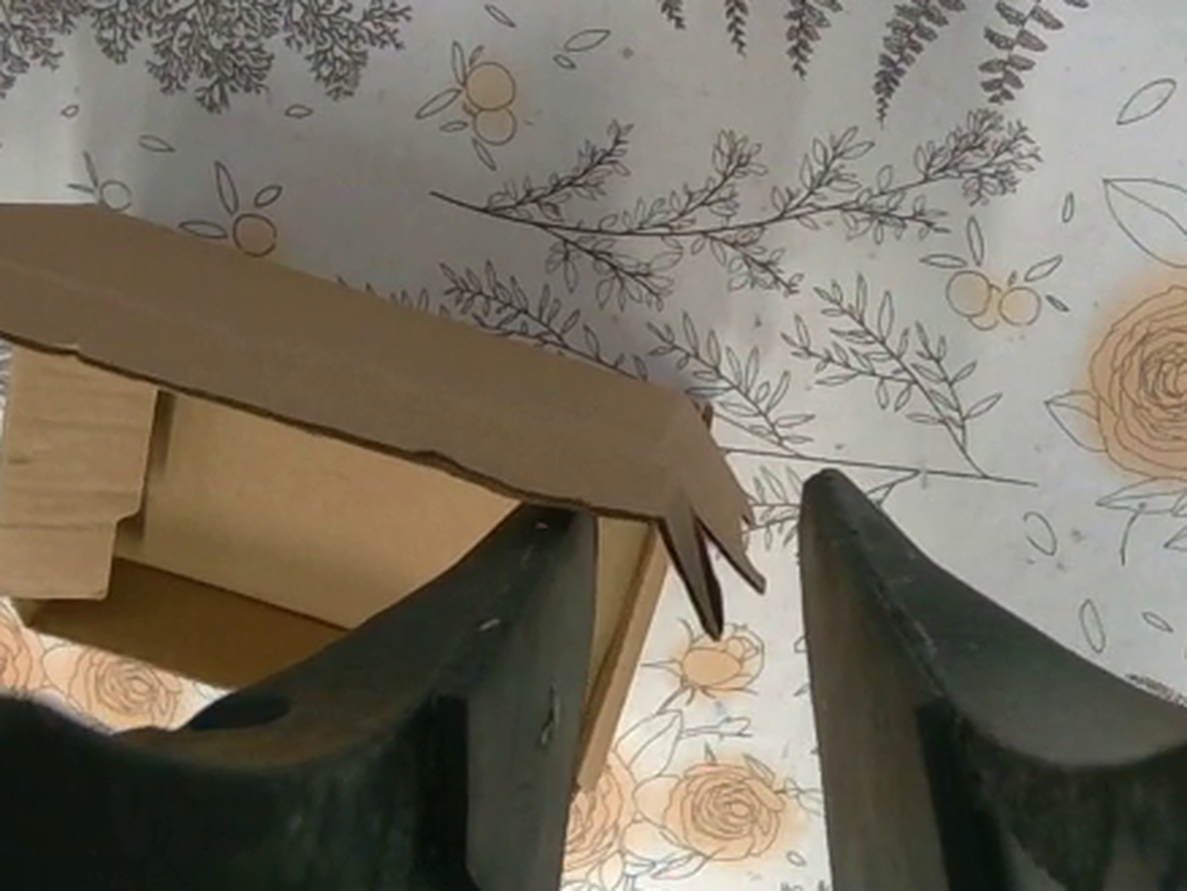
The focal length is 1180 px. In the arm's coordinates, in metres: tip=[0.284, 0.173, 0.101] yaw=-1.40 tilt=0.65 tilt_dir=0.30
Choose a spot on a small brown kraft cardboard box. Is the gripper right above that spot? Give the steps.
Small brown kraft cardboard box: at (191, 431)
Where the gripper would land: (751, 332)
Gap right in the picture ≈ -0.125 m
Gap up in the picture ≈ -0.024 m
Picture right, in the arm's axes = (cos(yaw), sin(yaw)) = (cos(-1.40), sin(-1.40)) = (0.170, -0.985)
Picture up, in the arm's axes = (-sin(yaw), cos(yaw)) = (0.985, 0.170)
Move = gap right × picture right + gap up × picture up = -0.125 × (0.170, -0.985) + (-0.024) × (0.985, 0.170) = (-0.045, 0.119) m
Target = tip + move = (0.284, 0.173) + (-0.045, 0.119) = (0.239, 0.292) m
Length of the move = √((-0.045)² + 0.119²) = 0.127 m
Lined up (within 0.02 m)? 0.127 ≥ 0.02, so no
